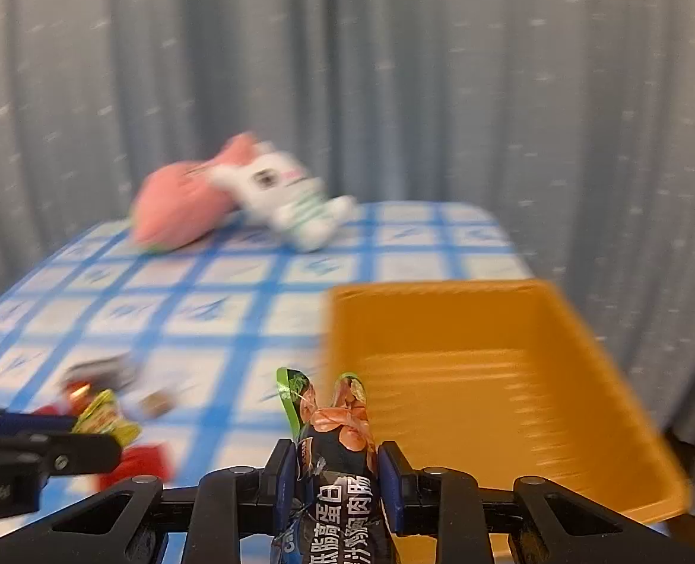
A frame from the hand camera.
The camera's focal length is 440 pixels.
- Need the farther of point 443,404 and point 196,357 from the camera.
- point 196,357
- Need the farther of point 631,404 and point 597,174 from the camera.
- point 597,174
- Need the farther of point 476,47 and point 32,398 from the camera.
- point 476,47
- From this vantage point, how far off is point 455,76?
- roughly 759 mm
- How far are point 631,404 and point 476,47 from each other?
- roughly 708 mm
